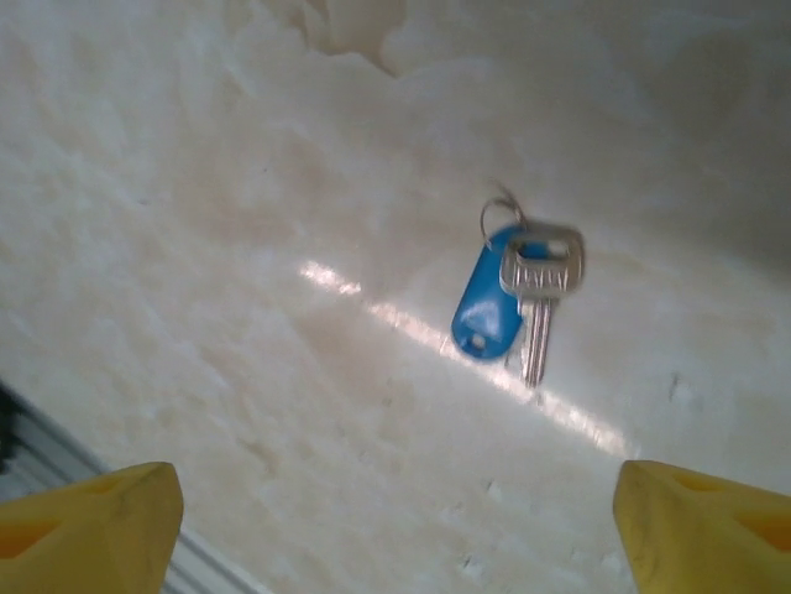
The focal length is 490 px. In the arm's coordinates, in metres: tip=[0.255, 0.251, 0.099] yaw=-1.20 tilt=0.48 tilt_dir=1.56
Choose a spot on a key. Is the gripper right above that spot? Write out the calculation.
Key: pixel (537, 281)
Spot straight below the gripper: (503, 345)
Gap right in the picture ~ 0.010 m
Gap up in the picture ~ 0.023 m
Picture right, in the arm's axes = (cos(yaw), sin(yaw)) = (cos(-1.20), sin(-1.20)) = (0.362, -0.932)
Picture up, in the arm's axes = (-sin(yaw), cos(yaw)) = (0.932, 0.362)
Move = gap right * picture right + gap up * picture up = 0.010 * (0.362, -0.932) + 0.023 * (0.932, 0.362) = (0.025, -0.001) m
New position = tip + move = (0.255, 0.251) + (0.025, -0.001) = (0.280, 0.250) m
Distance to move = sqrt(0.025**2 + (-0.001)**2) = 0.025 m
Lined up (within 0.02 m)? 0.025 >= 0.02, so no
